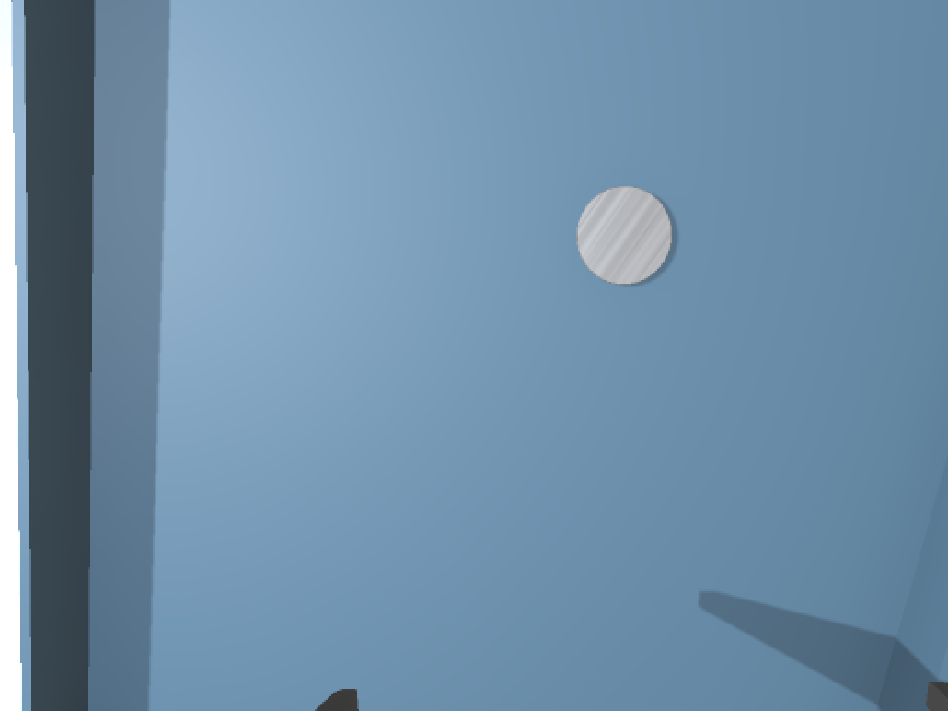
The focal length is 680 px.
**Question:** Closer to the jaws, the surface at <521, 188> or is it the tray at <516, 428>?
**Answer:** tray

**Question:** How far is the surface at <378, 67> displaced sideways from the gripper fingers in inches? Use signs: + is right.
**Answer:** -2

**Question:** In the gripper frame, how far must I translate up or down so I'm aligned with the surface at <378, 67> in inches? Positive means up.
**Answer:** +4

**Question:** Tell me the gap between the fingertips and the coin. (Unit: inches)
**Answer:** 4

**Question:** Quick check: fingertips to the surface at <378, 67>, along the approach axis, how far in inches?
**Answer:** 3

